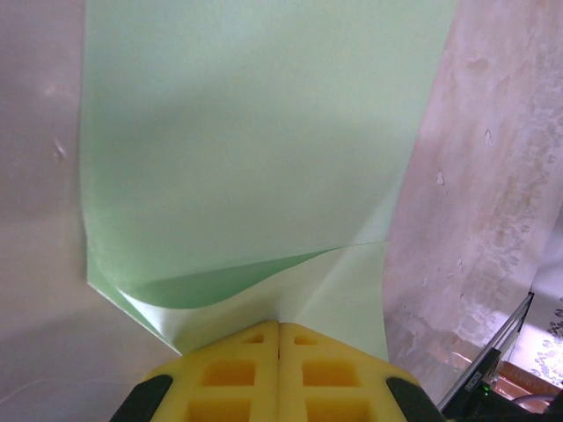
The z-distance from the camera to the surface at (502, 252) is 11.4 in.
For the surface at (276, 317) versus the surface at (169, 185), closer to the camera is the surface at (169, 185).
The surface at (146, 340) appears at a camera distance of 2.6 in.
Seen from the camera, of the surface at (428, 394) and the surface at (310, 348) the further one is the surface at (428, 394).
The distance between the lens and the surface at (405, 147) is 4.6 in.
In the real scene, the surface at (502, 252) and the surface at (405, 147) are separated by 9.3 in, point to point.
The segment joining the surface at (428, 394) and the surface at (276, 317) has a length of 8.9 in.
